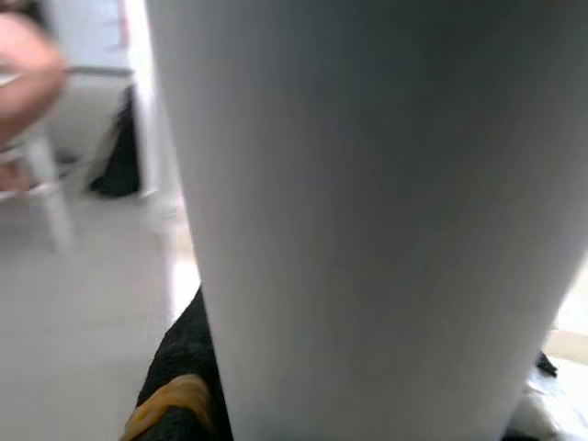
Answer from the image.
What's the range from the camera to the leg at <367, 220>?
1.9 inches
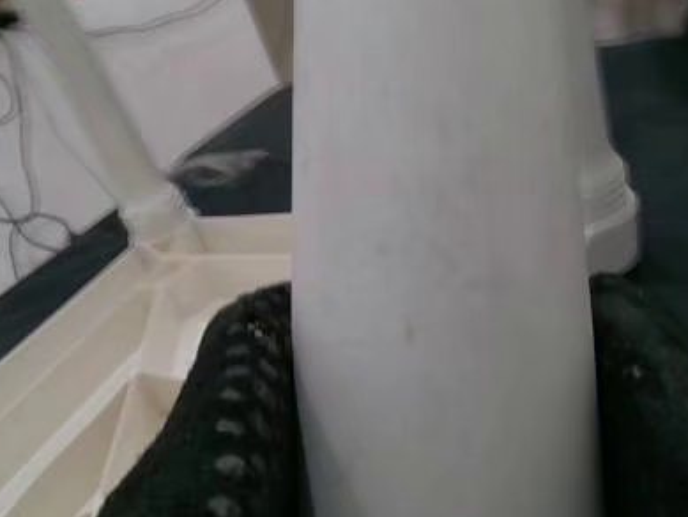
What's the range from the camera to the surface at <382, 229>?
2.9 inches
